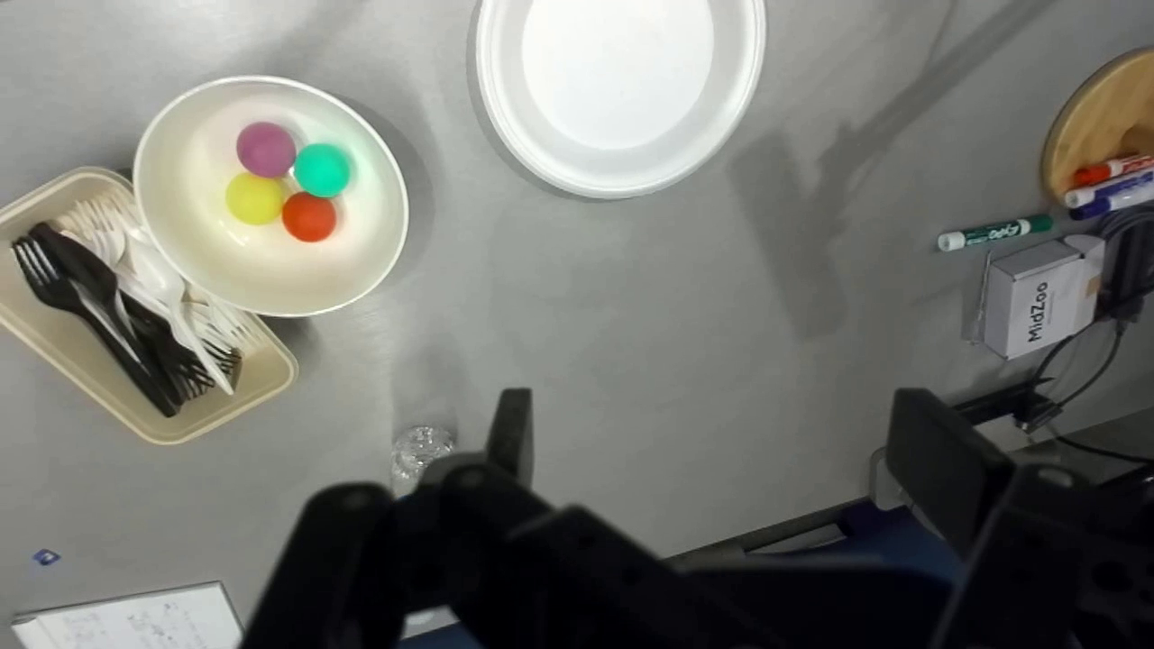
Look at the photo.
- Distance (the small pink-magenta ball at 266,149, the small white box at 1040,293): 73.0 cm
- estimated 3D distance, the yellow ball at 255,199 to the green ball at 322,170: 5.6 cm
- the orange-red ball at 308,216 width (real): 4.0 cm
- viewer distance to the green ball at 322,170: 48.0 cm
